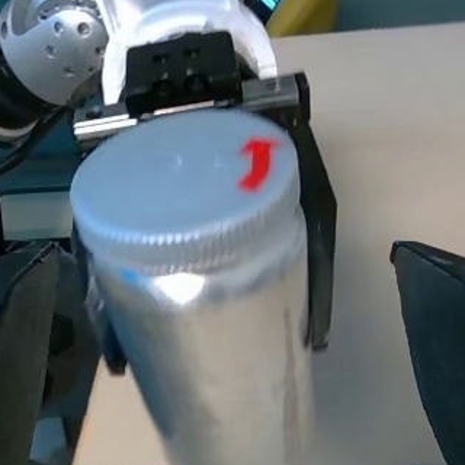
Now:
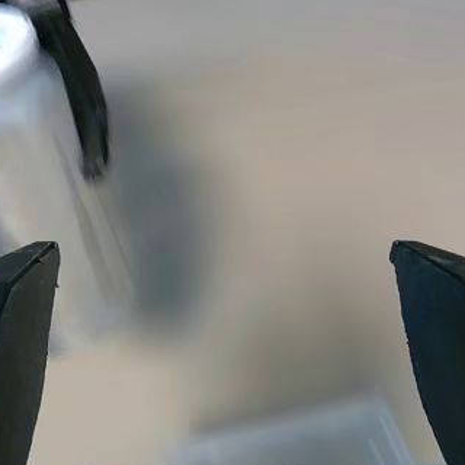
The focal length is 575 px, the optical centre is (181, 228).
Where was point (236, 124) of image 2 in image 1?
[422, 197]
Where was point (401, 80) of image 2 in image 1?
out of view
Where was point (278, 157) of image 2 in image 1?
out of view
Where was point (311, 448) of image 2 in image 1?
out of view
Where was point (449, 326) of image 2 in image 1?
on the gripper
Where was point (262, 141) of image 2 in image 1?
[452, 222]
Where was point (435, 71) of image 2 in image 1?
out of view
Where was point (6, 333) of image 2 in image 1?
on the gripper
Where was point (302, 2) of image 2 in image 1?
out of view
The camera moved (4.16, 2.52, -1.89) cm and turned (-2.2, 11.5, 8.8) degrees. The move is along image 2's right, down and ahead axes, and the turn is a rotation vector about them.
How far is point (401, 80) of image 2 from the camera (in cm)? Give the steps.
Match in image 1: out of view, so can't triangulate
Depth by eye ≈ 50.2 cm
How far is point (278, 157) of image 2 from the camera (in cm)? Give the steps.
Match in image 1: out of view, so can't triangulate
Depth by eye ≈ 44.4 cm
